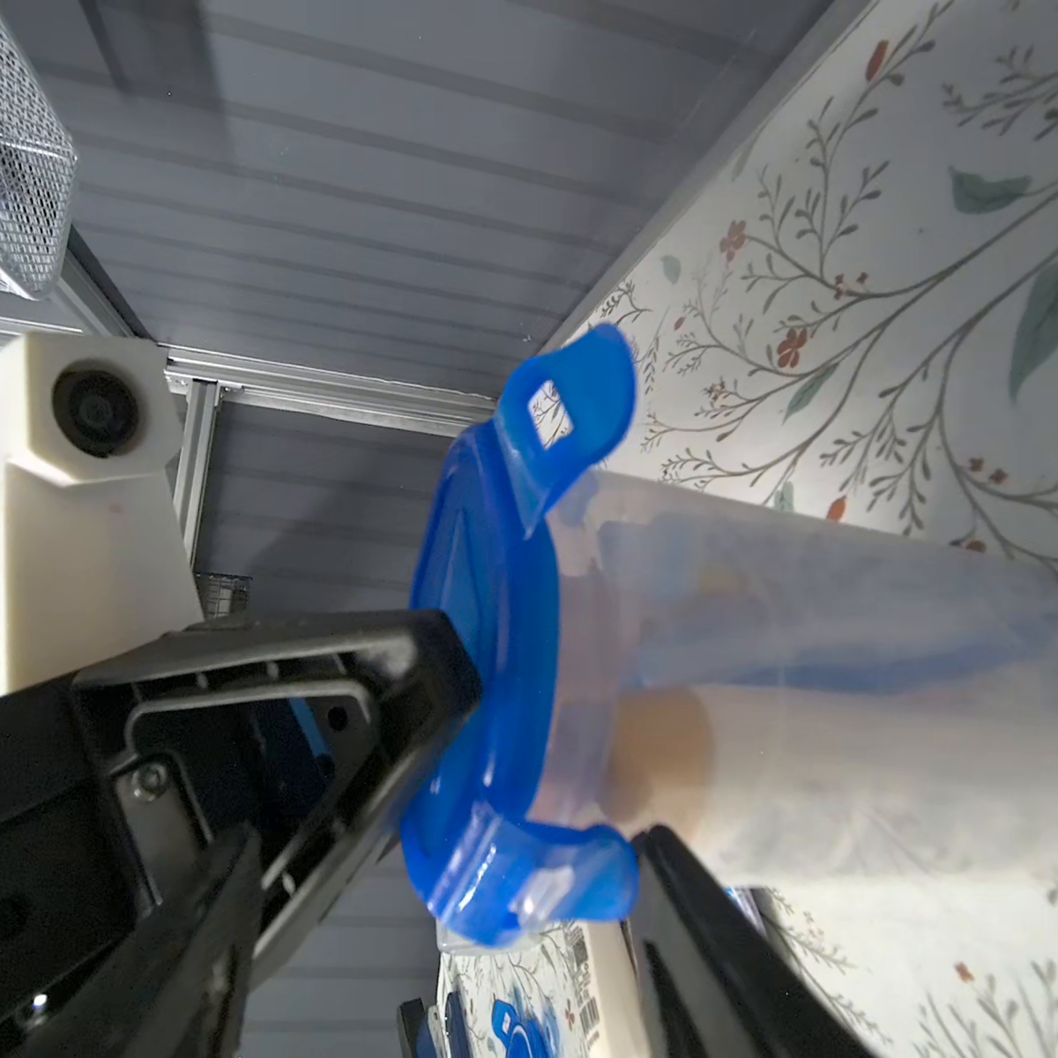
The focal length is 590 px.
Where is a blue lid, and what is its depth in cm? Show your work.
Position in the image: (490, 853)
Opposite edges: (517, 368), (520, 933)
Size in pixels = √((520 - 517)² + (933 - 368)²) = 565 px
Actual size ≈ 7.7 cm
Distance from the camera = focal length · actual size / size in pixels = 590 · 7.7 / 565 = 8.0 cm
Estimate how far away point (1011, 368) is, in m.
0.155
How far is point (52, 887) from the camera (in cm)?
10.3
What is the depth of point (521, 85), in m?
0.326
